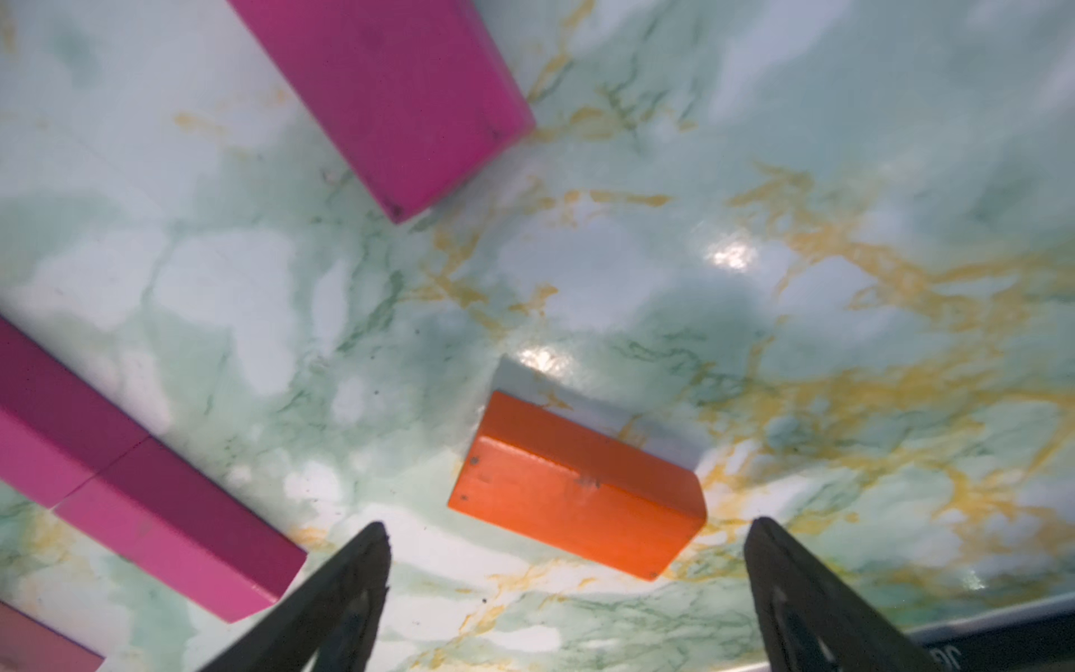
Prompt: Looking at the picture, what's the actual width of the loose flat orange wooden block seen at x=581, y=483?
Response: 31 mm wide.

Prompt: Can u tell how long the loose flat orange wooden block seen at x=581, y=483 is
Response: Approximately 60 mm.

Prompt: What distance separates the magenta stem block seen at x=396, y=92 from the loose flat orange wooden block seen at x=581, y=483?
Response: My estimate is 82 mm.

